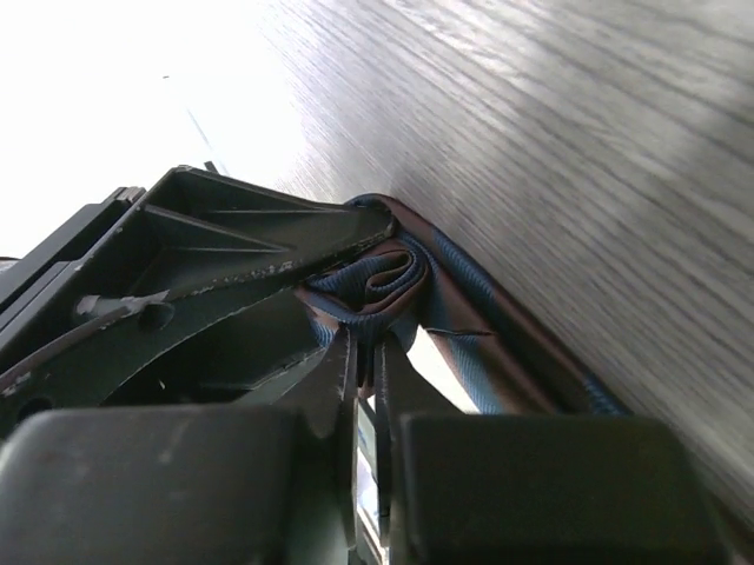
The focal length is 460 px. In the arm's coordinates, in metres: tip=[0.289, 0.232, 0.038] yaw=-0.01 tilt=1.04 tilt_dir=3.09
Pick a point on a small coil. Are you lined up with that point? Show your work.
Small coil: at (383, 277)
Spot straight below the gripper: (409, 319)
Offset right in the image ≈ -0.006 m
Offset up in the image ≈ 0.018 m
Image right, in the arm's axes = (cos(yaw), sin(yaw)) = (cos(-0.01), sin(-0.01)) = (1.000, -0.010)
Image up, in the arm's axes = (-sin(yaw), cos(yaw)) = (0.010, 1.000)
Move = offset right × image right + offset up × image up = -0.006 × (1.000, -0.010) + 0.018 × (0.010, 1.000) = (-0.006, 0.018) m
Goal = tip + move = (0.289, 0.232) + (-0.006, 0.018) = (0.283, 0.250) m
Length of the move = √((-0.006)² + 0.018²) = 0.019 m
Lined up (within 0.02 m)? 0.019 < 0.02, so yes
